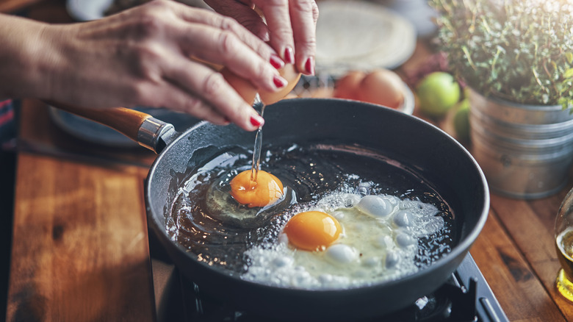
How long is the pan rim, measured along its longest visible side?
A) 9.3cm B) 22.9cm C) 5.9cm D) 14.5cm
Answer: B
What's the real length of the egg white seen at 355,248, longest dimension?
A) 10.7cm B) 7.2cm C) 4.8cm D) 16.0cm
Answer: D
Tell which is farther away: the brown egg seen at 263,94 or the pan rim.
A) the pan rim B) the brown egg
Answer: B
